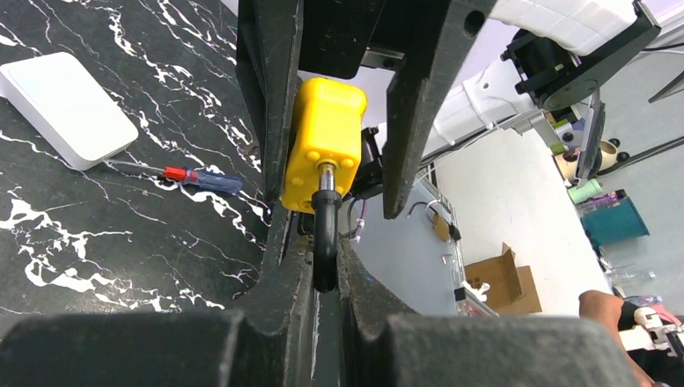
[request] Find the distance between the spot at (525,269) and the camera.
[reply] About 2.351 meters
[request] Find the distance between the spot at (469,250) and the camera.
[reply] About 2.688 meters
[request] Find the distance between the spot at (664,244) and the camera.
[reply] About 2.232 meters
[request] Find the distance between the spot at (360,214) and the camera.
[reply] About 0.708 meters
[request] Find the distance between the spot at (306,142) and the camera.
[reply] About 0.132 meters
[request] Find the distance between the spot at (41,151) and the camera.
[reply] About 0.327 meters
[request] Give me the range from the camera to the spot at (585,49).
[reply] About 0.377 meters
